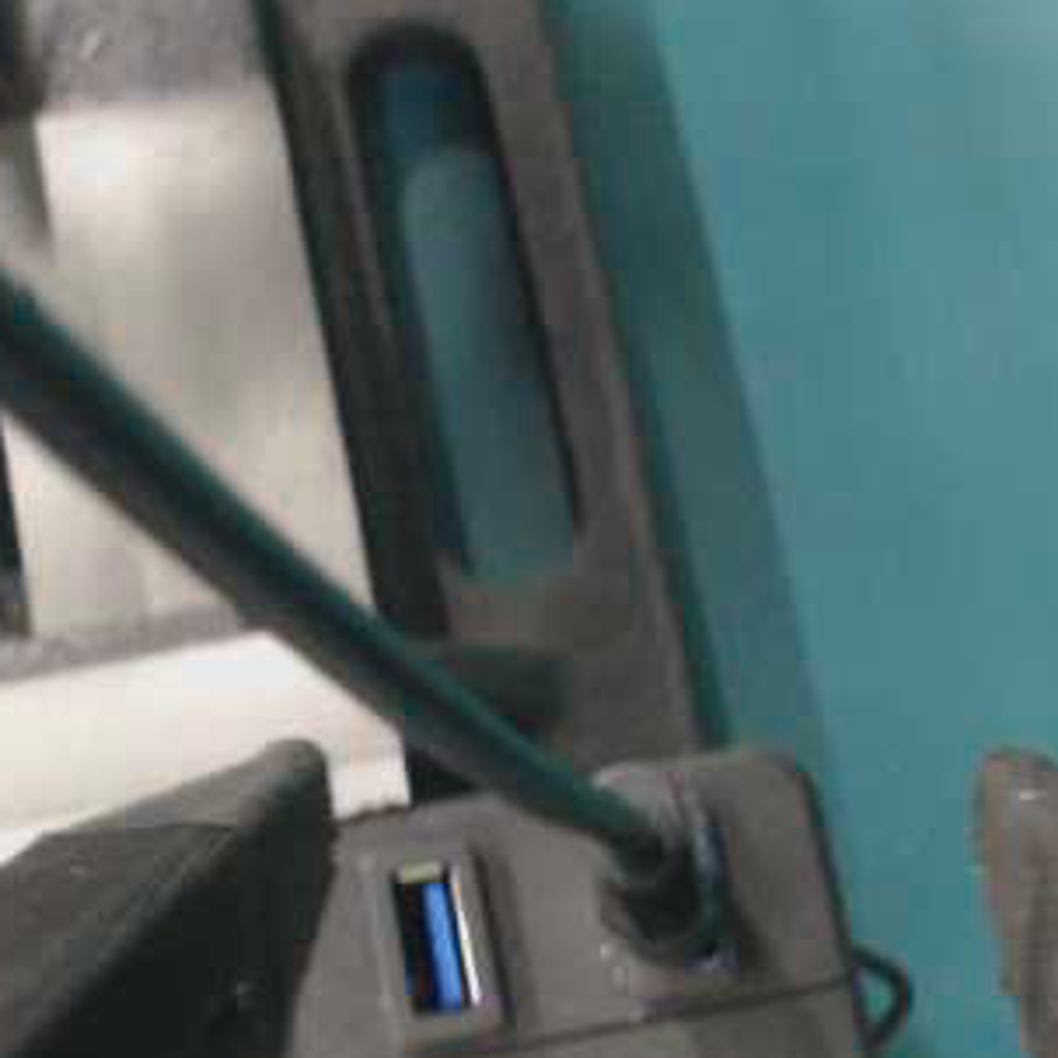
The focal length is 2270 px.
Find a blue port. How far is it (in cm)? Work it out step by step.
Location: (441, 961)
Endpoints: (419, 863), (449, 1014)
Size in pixels = √((449 - 419)² + (1014 - 863)²) = 154 px
Real size ≈ 1.4 cm
Distance = focal length × real size / size in pixels = 2270 × 1.4 / 154 = 20.6 cm
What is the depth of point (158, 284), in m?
0.24
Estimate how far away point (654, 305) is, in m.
0.28
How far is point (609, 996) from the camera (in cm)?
20.1
